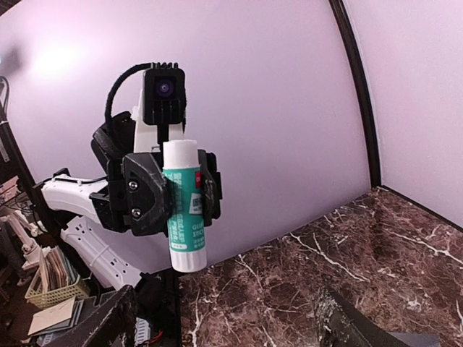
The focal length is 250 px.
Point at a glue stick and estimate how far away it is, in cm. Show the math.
Position in the image: (185, 224)
Opposite edges: (179, 140), (189, 272)
Size in the image = sqrt((189 - 179)^2 + (272 - 140)^2) = 132 px
Physical size: about 8.1 cm
Distance from the camera = focal length * physical size / size in the image = 250 * 8.1 / 132 = 15.3 cm
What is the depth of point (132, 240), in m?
0.684
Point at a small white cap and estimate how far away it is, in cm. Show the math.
Position in the image: (181, 152)
Opposite edges: (163, 155), (196, 153)
Size in the image = sqrt((196 - 163)^2 + (155 - 153)^2) = 33 px
Physical size: about 2.0 cm
Distance from the camera = focal length * physical size / size in the image = 250 * 2.0 / 33 = 15.2 cm
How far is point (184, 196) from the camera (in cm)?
14.2
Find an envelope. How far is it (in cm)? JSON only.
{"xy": [58, 314], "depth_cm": 58.9}
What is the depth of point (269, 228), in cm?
72.8
